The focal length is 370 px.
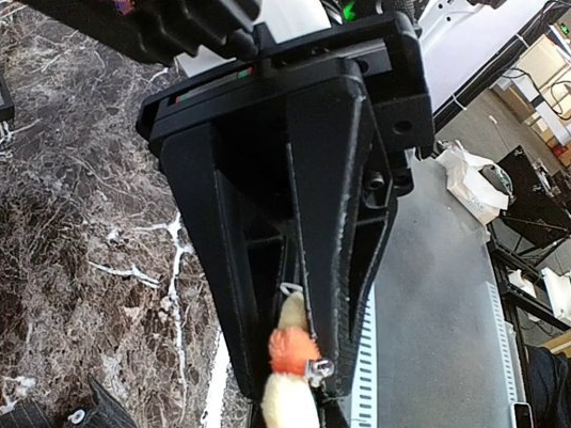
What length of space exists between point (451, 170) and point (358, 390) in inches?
23.80

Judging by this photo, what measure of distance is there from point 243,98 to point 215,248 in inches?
1.72

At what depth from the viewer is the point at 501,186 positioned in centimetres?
79.1

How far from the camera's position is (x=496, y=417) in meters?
0.469

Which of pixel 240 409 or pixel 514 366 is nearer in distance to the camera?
pixel 240 409

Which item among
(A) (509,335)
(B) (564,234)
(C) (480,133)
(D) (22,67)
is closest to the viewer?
(D) (22,67)

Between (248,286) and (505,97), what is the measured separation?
5.783 meters

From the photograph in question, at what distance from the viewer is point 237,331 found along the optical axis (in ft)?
0.294

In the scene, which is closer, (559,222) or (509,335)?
(509,335)

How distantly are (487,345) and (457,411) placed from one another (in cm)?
17.5

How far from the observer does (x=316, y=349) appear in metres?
0.082

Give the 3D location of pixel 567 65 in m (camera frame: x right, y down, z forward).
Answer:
(3.597, -1.905, 3.446)

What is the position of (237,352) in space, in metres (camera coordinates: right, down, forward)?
(-0.012, 0.036, 0.090)

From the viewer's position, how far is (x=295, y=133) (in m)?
0.095

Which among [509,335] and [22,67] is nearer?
[22,67]

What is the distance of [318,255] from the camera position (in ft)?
0.285

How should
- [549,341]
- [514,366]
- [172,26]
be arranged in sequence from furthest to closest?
[549,341]
[514,366]
[172,26]

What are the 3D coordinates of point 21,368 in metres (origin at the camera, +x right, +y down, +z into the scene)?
(-0.209, 0.122, 0.219)

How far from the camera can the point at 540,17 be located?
53.2cm

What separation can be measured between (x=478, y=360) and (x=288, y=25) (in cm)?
60.1

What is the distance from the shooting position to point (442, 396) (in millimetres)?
438

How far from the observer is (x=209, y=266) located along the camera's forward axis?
94mm

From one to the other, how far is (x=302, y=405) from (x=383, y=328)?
1.353ft
